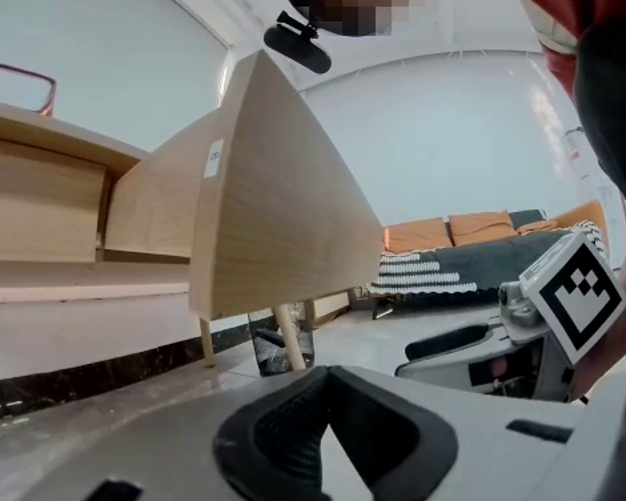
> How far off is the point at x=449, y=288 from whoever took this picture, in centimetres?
97 cm.
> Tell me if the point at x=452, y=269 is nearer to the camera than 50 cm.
No.
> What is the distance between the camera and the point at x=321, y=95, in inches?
81 in.
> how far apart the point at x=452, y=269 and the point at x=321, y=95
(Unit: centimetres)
233 cm.
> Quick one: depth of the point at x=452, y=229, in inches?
53 in.
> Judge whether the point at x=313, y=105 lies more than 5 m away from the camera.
No.
